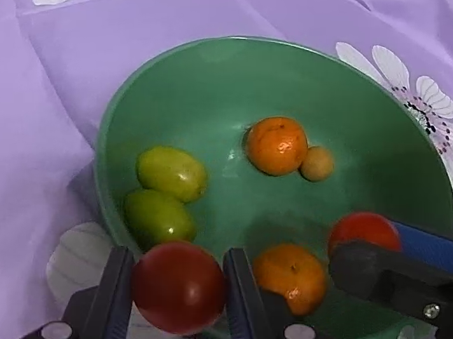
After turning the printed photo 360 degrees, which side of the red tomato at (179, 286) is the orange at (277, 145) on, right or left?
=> right
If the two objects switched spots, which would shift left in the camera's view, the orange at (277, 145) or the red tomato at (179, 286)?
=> the orange
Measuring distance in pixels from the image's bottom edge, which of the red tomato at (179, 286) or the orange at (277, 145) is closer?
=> the red tomato
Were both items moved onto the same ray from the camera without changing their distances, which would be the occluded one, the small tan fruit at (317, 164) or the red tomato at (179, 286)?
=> the small tan fruit
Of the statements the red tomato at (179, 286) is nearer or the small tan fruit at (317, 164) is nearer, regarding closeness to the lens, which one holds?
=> the red tomato is nearer
